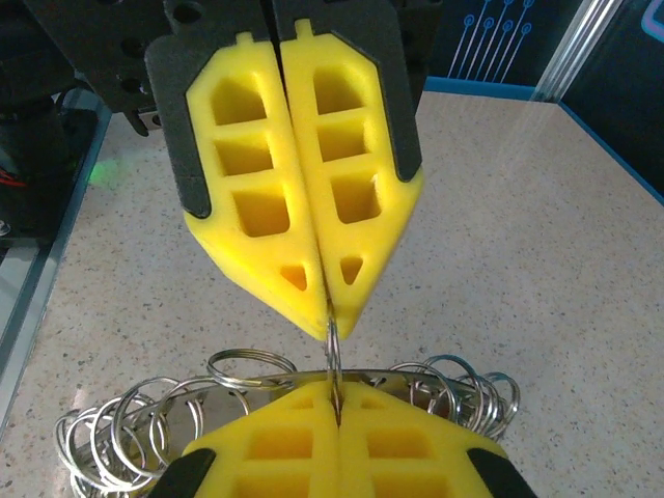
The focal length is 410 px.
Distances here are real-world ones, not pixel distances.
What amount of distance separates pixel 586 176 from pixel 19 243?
662mm

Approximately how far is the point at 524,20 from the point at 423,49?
28.15 inches

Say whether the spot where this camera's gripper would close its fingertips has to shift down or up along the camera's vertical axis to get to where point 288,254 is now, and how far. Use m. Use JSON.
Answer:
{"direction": "up", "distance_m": 0.034}

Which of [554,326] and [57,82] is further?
[554,326]

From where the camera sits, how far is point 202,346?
0.295m

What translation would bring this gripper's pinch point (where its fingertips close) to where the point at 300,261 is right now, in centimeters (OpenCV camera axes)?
(-0.8, -3.3, -1.0)

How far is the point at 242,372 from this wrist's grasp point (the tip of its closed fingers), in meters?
0.211

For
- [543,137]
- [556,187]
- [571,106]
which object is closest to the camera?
[556,187]

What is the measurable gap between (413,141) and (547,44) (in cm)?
81.6

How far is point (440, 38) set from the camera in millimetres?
685

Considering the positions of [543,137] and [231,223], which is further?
[543,137]

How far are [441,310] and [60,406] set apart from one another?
0.947 ft

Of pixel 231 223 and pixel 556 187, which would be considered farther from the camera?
pixel 556 187

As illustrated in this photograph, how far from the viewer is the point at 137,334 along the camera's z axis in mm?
291

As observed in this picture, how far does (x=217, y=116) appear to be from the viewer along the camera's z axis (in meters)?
0.084

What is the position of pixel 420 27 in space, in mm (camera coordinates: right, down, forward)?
(26, -66, 119)

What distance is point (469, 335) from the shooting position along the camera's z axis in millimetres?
343

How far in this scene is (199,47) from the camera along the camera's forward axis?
83mm

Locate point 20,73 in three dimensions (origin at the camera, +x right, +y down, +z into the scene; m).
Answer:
(-0.225, -0.129, 0.289)

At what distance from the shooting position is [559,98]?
0.771m

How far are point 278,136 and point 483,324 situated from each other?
318 millimetres

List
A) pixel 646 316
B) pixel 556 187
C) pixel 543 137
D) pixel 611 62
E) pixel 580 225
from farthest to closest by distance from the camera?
pixel 611 62 > pixel 543 137 > pixel 556 187 > pixel 580 225 > pixel 646 316

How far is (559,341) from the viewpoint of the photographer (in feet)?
1.164

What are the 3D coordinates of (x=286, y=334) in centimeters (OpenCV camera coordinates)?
(-3.6, 6.3, 31.3)

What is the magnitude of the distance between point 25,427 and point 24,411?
0.011 m

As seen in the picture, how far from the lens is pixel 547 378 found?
1.075 ft

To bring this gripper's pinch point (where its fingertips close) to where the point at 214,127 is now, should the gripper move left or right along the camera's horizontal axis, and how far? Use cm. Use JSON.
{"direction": "left", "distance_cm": 2.5}
